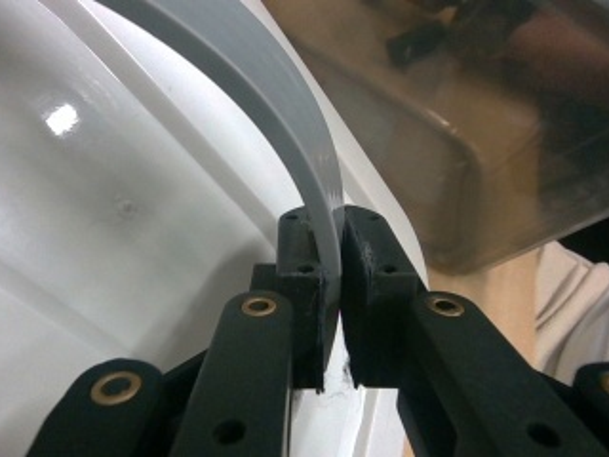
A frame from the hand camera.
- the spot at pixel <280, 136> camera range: 7.1 cm
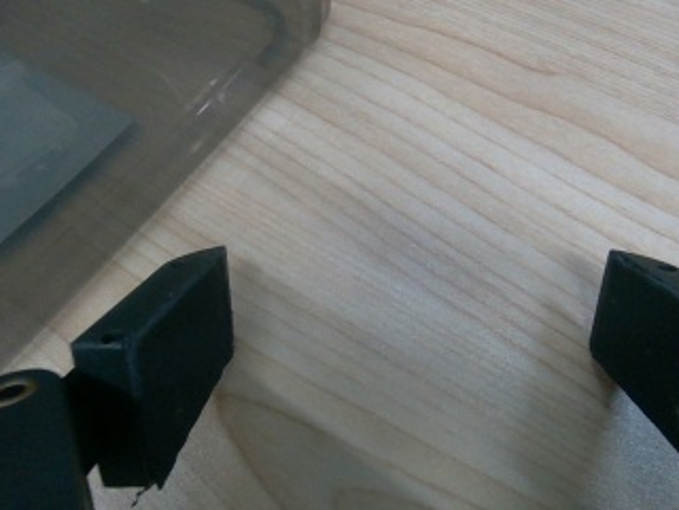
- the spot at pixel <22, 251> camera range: 11.7 cm
